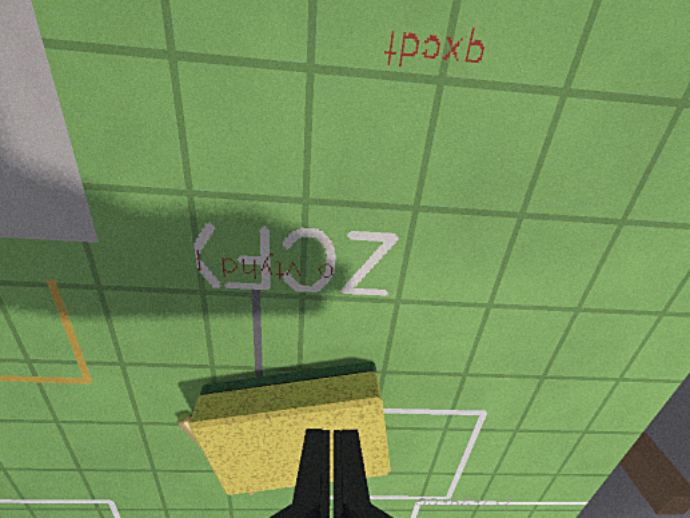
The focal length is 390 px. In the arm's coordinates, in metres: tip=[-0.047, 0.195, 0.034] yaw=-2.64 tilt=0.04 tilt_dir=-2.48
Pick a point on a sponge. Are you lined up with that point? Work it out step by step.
Sponge: at (276, 418)
Going straight down, the gripper lands at: (327, 315)
Gap right in the picture: about -0.023 m
Gap up in the picture: about -0.035 m
Picture right, in the arm's axes = (cos(yaw), sin(yaw)) = (cos(-2.64), sin(-2.64)) = (-0.877, -0.481)
Picture up, in the arm's axes = (-sin(yaw), cos(yaw)) = (0.481, -0.877)
Move = gap right * picture right + gap up * picture up = -0.023 * (-0.877, -0.481) + (-0.035) * (0.481, -0.877) = (0.003, 0.042) m
New position = tip + move = (-0.047, 0.195) + (0.003, 0.042) = (-0.044, 0.237) m
Distance to move = sqrt(0.003^2 + 0.042^2) = 0.042 m
Lined up (within 0.02 m)? 0.042 >= 0.02, so no
